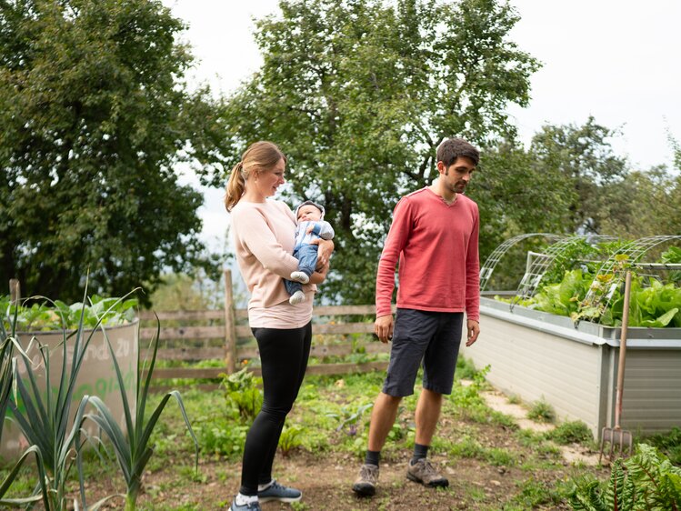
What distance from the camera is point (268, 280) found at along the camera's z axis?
110 inches

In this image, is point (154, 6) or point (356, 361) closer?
point (356, 361)

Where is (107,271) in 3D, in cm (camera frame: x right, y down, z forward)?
(-482, 33, 1331)

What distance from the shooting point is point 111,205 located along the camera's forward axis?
1202 cm

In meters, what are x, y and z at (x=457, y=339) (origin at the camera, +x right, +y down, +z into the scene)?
(0.62, 0.44, 3.38)

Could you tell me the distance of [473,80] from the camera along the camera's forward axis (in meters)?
13.2

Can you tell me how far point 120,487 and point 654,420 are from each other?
346 cm

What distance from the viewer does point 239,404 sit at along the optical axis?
462 cm

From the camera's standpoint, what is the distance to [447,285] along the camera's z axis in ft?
10.7

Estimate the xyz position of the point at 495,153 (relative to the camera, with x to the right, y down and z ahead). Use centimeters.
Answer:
(342, -226, 1423)

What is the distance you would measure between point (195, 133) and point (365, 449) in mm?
11154

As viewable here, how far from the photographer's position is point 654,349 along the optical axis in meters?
4.33

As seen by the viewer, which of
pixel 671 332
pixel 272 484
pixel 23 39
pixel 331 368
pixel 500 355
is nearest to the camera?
pixel 272 484

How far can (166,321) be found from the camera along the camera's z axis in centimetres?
788

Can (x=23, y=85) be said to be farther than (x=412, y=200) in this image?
Yes

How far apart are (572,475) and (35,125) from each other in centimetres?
1188

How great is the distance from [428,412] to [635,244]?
2.79 meters

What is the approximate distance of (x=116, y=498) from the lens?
3.34 metres

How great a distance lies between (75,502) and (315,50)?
1372 centimetres

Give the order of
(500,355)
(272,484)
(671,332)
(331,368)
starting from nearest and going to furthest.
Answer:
(272,484) < (671,332) < (500,355) < (331,368)

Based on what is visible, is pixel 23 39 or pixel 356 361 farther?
pixel 23 39

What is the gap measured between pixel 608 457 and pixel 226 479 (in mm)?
2355

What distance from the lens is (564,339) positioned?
486 centimetres
